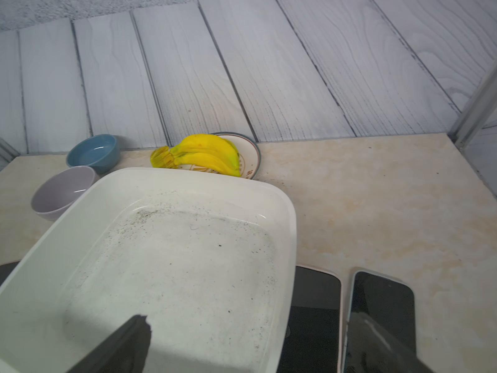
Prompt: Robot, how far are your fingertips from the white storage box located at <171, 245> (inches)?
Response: roughly 11.2 in

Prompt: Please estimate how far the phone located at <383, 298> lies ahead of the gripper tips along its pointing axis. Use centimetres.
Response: roughly 12.0 cm

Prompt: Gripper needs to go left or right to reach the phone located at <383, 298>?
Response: right

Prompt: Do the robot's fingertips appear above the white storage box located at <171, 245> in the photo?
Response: no

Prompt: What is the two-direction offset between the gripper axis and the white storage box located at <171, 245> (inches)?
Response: 5.2 in left, then 5.3 in down

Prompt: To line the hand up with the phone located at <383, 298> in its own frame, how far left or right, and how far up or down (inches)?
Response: 6.5 in right, then 5.4 in down

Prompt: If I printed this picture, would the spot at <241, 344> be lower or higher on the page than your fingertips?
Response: lower

